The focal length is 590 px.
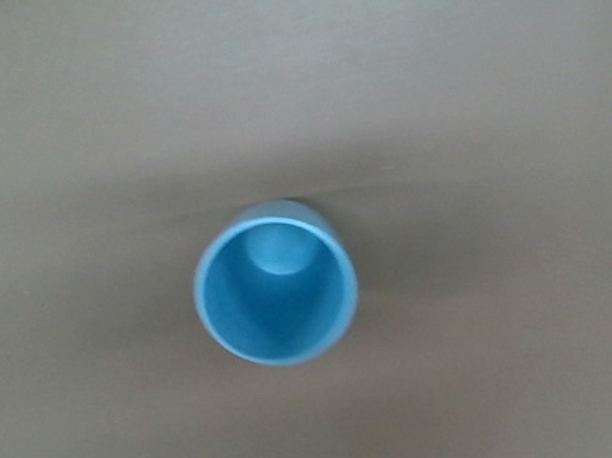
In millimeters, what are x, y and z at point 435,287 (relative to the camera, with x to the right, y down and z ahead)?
(91, 41, 407)

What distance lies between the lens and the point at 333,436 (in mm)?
438

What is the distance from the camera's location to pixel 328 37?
1.190 feet

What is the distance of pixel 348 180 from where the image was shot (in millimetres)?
386

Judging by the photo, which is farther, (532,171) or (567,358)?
(567,358)

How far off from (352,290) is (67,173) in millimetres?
207

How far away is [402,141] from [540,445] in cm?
26.2

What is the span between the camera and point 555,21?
14.23 inches

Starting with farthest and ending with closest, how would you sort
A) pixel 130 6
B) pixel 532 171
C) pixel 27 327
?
pixel 27 327 → pixel 532 171 → pixel 130 6

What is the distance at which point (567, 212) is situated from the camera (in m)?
0.39

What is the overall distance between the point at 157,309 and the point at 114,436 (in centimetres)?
11.2

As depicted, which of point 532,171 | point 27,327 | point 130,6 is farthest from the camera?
point 27,327

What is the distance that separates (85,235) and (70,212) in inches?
0.69

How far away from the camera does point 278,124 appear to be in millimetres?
376

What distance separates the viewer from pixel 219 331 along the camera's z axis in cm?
30.8

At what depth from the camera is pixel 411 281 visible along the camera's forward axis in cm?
40.6

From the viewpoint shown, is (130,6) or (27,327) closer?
(130,6)

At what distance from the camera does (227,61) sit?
1.200 feet

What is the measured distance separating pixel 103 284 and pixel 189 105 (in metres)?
0.14

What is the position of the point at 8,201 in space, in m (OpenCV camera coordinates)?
(-0.195, -0.018, 0.387)

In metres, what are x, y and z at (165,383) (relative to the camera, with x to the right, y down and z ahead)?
(-0.103, 0.113, 0.424)

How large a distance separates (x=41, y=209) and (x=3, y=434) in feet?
0.59

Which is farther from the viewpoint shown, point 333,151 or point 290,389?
point 290,389
